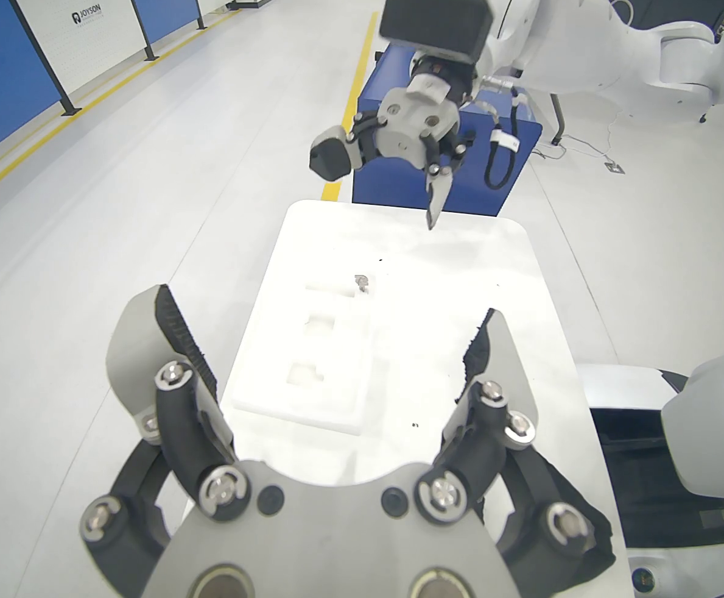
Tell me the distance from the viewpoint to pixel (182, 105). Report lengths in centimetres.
237.1cm
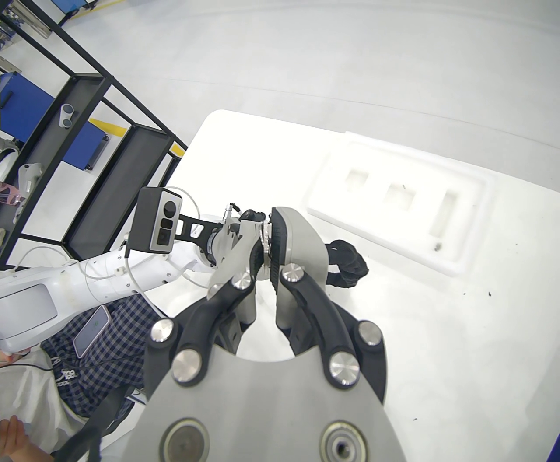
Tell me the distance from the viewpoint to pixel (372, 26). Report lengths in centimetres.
146.2cm
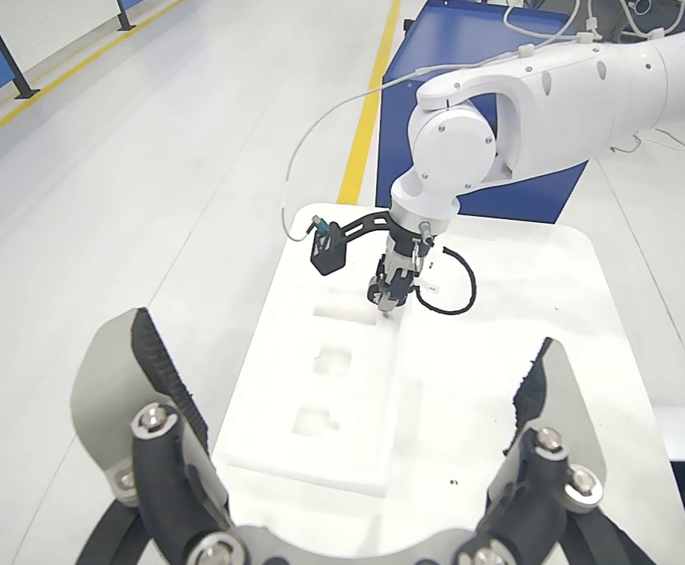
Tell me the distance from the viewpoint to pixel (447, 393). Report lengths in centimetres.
49.6cm
